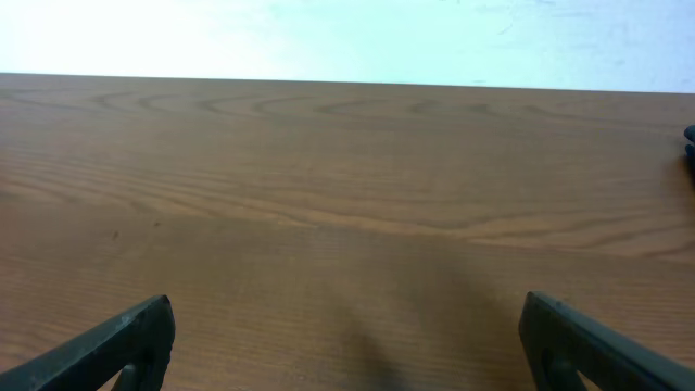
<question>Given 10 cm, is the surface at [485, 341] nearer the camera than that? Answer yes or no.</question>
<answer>no</answer>
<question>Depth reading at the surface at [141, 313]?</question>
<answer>8.2 cm</answer>
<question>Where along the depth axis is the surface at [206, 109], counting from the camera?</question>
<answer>53.9 cm</answer>
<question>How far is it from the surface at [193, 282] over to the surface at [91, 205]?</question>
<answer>17.7 cm</answer>
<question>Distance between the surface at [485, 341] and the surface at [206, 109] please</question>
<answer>48.7 cm</answer>
